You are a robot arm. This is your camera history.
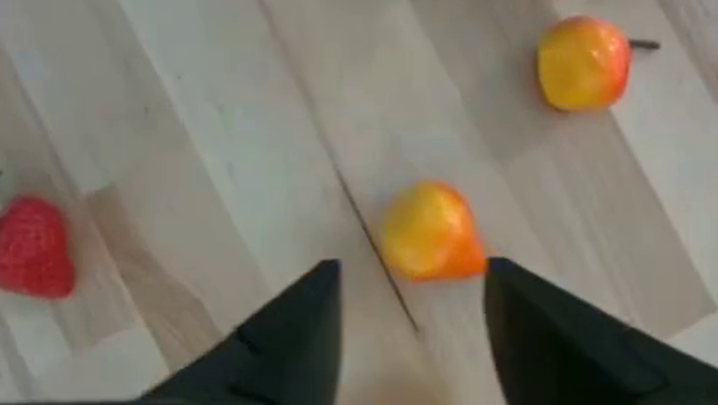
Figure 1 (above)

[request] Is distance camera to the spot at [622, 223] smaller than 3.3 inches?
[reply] No
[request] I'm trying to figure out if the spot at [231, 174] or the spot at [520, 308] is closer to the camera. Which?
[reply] The spot at [520, 308]
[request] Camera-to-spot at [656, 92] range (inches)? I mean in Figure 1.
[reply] 7.5 inches
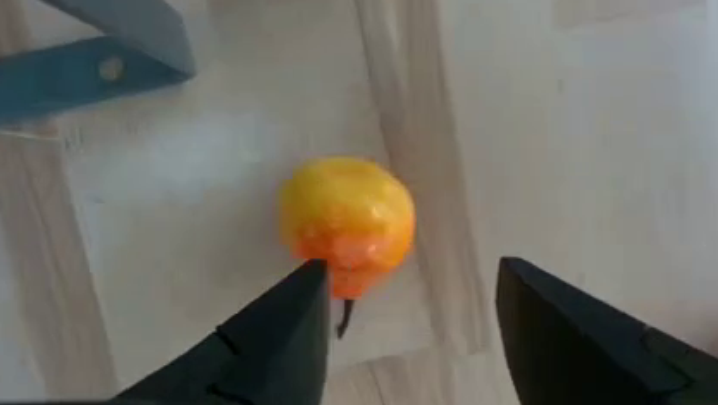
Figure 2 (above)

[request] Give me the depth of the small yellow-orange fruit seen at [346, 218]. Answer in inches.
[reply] 5.1 inches
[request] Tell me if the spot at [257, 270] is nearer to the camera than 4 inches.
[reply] No
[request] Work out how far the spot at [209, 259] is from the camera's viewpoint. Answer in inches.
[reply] 5.8 inches
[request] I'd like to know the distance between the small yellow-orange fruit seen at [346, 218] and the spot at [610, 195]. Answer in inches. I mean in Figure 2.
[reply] 3.0 inches
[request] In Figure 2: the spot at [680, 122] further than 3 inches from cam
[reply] Yes
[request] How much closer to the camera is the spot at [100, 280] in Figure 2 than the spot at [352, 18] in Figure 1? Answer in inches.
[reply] 1.9 inches
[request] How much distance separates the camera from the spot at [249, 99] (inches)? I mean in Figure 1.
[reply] 7.7 inches
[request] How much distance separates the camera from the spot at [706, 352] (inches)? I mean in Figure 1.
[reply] 7.4 inches
